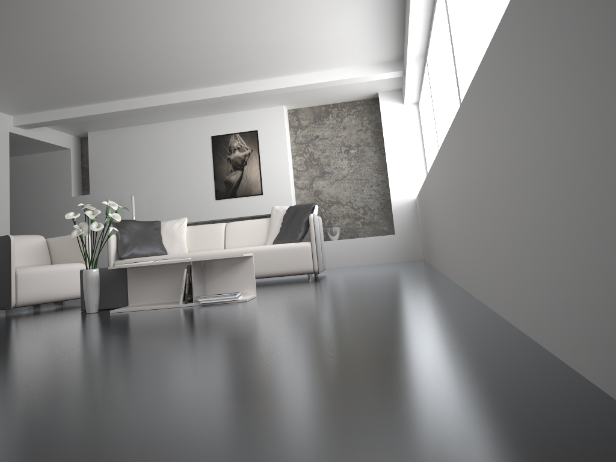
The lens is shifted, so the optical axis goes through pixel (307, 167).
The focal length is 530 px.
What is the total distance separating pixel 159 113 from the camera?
7.89 metres

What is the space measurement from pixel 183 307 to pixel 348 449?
296cm

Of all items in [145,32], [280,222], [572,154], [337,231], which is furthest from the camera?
[337,231]

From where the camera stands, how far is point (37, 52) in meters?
5.30

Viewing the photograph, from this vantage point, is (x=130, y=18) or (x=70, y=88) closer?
(x=130, y=18)

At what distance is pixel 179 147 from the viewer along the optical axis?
8.30 meters

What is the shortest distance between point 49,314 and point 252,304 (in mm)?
1827

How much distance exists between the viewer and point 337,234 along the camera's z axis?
778cm

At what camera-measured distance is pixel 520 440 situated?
2.61ft

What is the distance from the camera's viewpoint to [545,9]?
1.06 metres

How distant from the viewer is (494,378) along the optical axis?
1.14 meters

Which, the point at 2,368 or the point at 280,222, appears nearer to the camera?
the point at 2,368

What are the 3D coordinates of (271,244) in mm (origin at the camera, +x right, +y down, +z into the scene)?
(-410, 855, 5873)

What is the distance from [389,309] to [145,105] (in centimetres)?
545

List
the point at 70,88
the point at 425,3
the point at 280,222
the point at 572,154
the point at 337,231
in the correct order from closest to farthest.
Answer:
the point at 572,154, the point at 425,3, the point at 280,222, the point at 70,88, the point at 337,231

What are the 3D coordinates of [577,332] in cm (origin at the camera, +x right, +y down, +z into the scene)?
(56, 34, 110)

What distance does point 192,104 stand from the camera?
7.13 m

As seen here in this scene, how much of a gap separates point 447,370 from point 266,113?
23.2 ft

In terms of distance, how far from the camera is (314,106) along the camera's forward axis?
8319 millimetres

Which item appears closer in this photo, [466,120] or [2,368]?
[2,368]

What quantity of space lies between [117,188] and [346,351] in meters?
7.50

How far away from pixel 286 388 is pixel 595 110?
2.85 feet

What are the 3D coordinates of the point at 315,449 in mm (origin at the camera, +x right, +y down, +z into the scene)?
(12, 445, 836)
